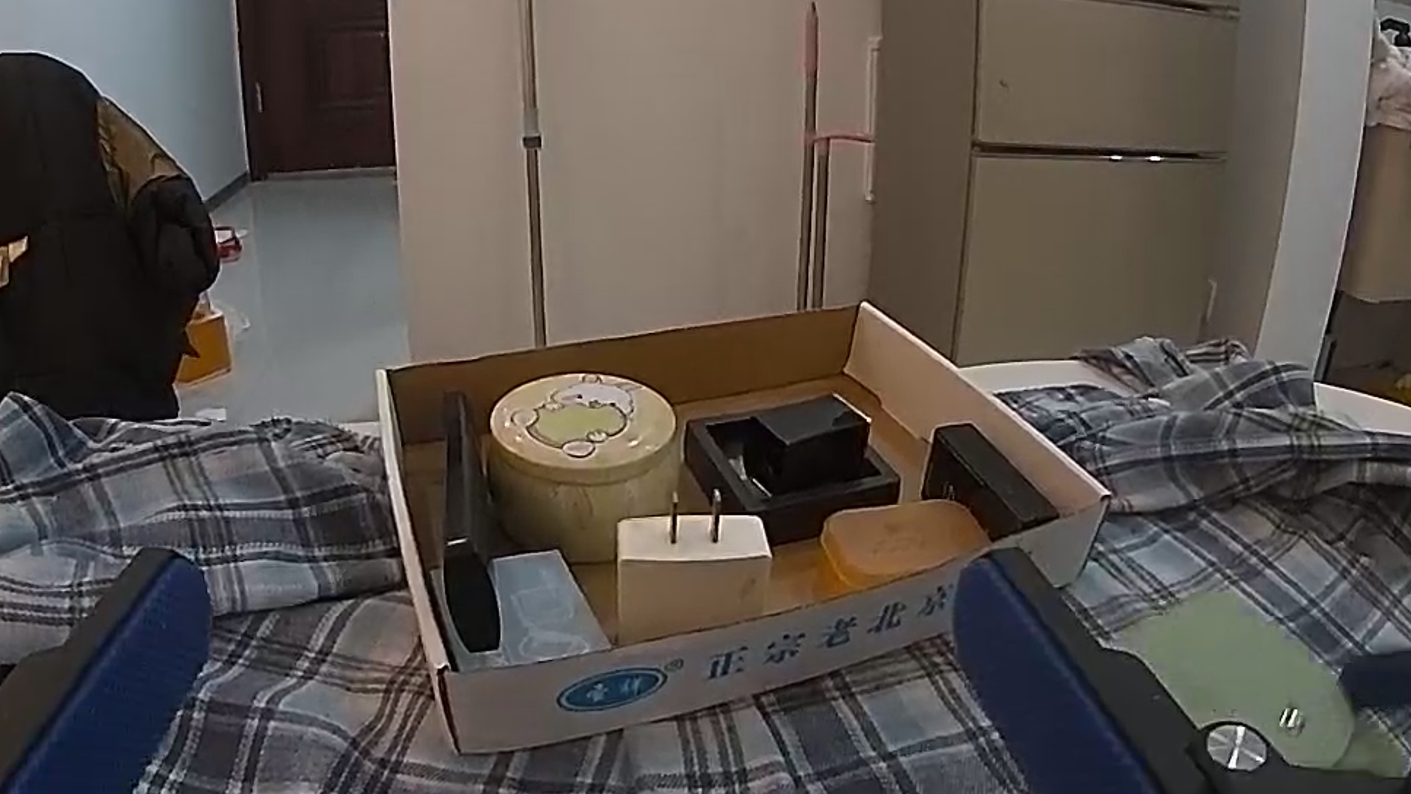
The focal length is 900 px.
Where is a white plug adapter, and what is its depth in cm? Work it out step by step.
Location: (692, 572)
Edges: (617, 581), (772, 567)
Size in pixels = sqrt((772 - 617)**2 + (581 - 567)**2) = 156 px
Real size ~ 4.7 cm
Distance = focal length * real size / size in pixels = 900 * 4.7 / 156 = 27.1 cm
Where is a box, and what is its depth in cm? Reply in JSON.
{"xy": [733, 675], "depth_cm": 25.0}
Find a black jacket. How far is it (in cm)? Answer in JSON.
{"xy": [3, 229], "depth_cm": 118.7}
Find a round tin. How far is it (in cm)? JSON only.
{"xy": [582, 456], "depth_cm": 30.9}
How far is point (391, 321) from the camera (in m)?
2.555
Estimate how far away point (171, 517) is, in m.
0.313
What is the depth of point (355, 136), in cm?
430.3
